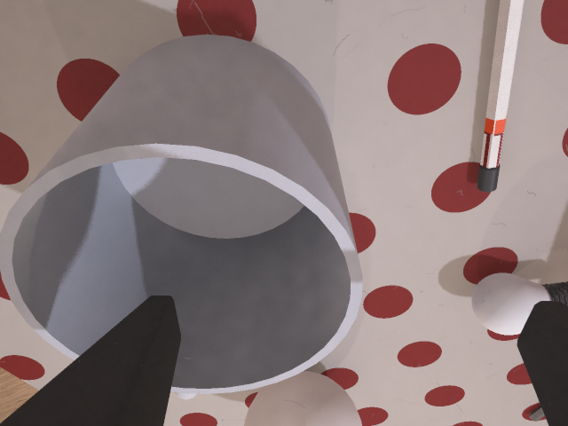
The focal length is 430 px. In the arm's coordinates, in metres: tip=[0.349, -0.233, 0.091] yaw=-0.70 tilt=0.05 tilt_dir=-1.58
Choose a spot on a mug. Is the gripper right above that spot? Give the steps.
Mug: at (194, 218)
Going straight down, the gripper lands at: (349, 312)
Error right in the picture ≈ -0.054 m
Error up in the picture ≈ -0.024 m, ignoring height (the point only appears above the landing spot because of the viewpoint)
Picture right, in the arm's axes = (cos(yaw), sin(yaw)) = (cos(-0.70), sin(-0.70)) = (0.765, -0.644)
Picture up, in the arm's axes = (-sin(yaw), cos(yaw)) = (0.644, 0.765)
Move = error right · picture right + error up · picture up = -0.054 · (0.765, -0.644) + (-0.024) · (0.644, 0.765) = (-0.057, 0.016) m
New position = tip + move = (0.349, -0.233) + (-0.057, 0.016) = (0.292, -0.217) m
Distance to move = √((-0.057)² + 0.016²) = 0.059 m
Lined up (within 0.02 m)? 0.059 ≥ 0.02, so no
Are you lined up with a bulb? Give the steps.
Bulb: at (511, 301)
Going straight down, the gripper lands at: (349, 312)
Error right in the picture ≈ 0.085 m
Error up in the picture ≈ -0.058 m, ignoring height (the point only appears above the landing spot because of the viewpoint)
Picture right, in the arm's axes = (cos(yaw), sin(yaw)) = (cos(-0.70), sin(-0.70)) = (0.765, -0.644)
Picture up, in the arm's axes = (-sin(yaw), cos(yaw)) = (0.644, 0.765)
Move = error right · picture right + error up · picture up = 0.085 · (0.765, -0.644) + (-0.058) · (0.644, 0.765) = (0.028, -0.099) m
New position = tip + move = (0.349, -0.233) + (0.028, -0.099) = (0.377, -0.332) m
Distance to move = √(0.028² + (-0.099)²) = 0.103 m
Lined up (within 0.02 m)? 0.103 ≥ 0.02, so no
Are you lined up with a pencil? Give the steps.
Pencil: at (499, 91)
Going straight down, the gripper lands at: (349, 312)
Error right in the picture ≈ 0.058 m
Error up in the picture ≈ 0.033 m
Picture right, in the arm's axes = (cos(yaw), sin(yaw)) = (cos(-0.70), sin(-0.70)) = (0.765, -0.644)
Picture up, in the arm's axes = (-sin(yaw), cos(yaw)) = (0.644, 0.765)
Move = error right · picture right + error up · picture up = 0.058 · (0.765, -0.644) + 0.033 · (0.644, 0.765) = (0.066, -0.012) m
New position = tip + move = (0.349, -0.233) + (0.066, -0.012) = (0.415, -0.245) m
Distance to move = √(0.066² + (-0.012)²) = 0.067 m
Lined up (within 0.02 m)? 0.067 ≥ 0.02, so no
